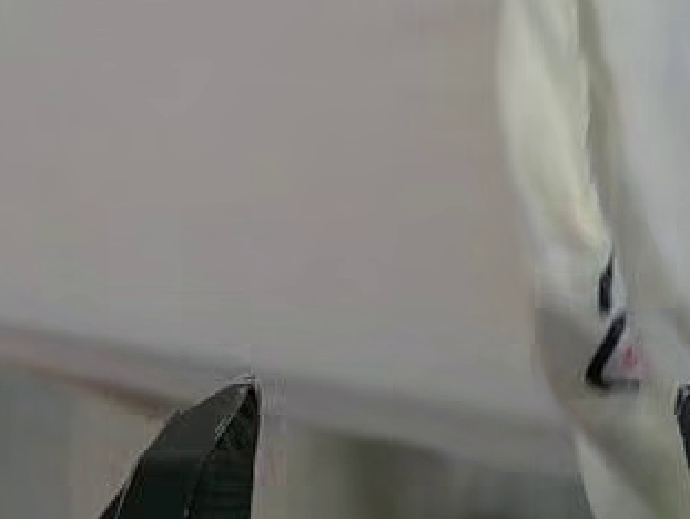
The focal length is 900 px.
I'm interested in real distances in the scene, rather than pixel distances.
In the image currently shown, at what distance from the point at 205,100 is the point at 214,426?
0.234 meters

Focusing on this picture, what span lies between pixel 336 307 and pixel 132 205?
0.329 ft

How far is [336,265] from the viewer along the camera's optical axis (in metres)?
0.272

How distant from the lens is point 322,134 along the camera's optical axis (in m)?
0.284

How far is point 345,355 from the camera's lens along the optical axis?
264mm

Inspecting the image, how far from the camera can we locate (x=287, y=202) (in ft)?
0.942

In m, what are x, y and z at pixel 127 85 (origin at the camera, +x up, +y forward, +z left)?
(0.064, 0.342, 0.080)

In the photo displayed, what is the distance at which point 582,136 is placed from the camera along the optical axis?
0.719 ft

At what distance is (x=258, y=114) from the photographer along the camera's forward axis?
30.1 cm

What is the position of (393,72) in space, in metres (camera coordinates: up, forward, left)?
(0.056, 0.272, -0.015)

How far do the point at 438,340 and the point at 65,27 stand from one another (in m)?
0.222

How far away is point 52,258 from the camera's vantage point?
1.145ft

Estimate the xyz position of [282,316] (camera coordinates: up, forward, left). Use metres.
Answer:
(-0.018, 0.281, 0.019)

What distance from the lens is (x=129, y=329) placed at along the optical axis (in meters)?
0.318

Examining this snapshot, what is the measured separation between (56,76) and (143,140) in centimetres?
6.4

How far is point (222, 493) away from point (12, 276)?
0.961 feet

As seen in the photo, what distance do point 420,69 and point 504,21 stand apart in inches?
1.15

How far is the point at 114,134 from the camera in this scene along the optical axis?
0.341 m
